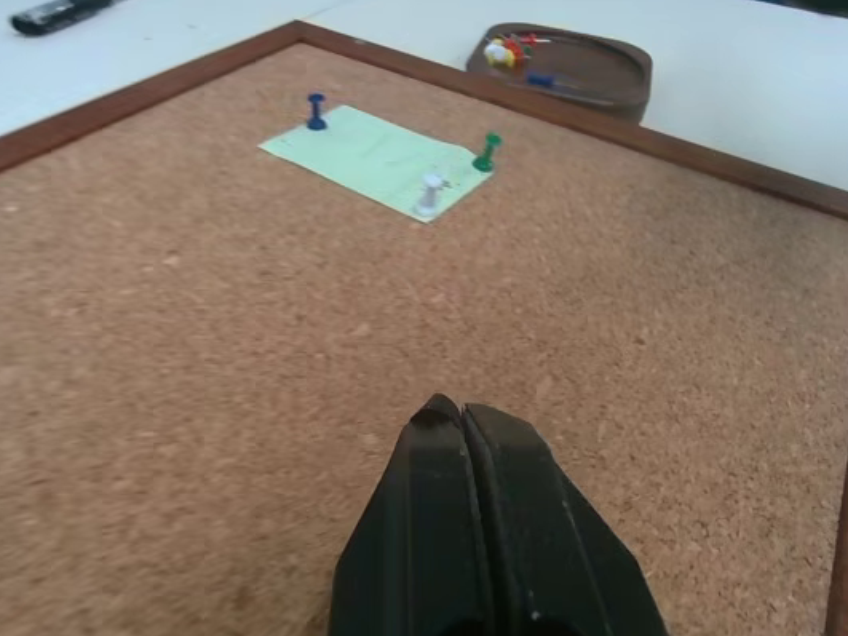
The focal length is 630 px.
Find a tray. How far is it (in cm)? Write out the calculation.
Location: (566, 71)
Endpoints: (482, 36), (650, 89)
Size in the image = sqrt((650 - 482)**2 + (89 - 36)**2) = 176 px
Actual size ~ 9.2 cm
Depth = focal length * actual size / size in the image = 630 * 9.2 / 176 = 32.9 cm
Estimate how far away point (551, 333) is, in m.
0.169
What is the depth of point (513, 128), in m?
0.253
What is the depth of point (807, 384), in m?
0.163
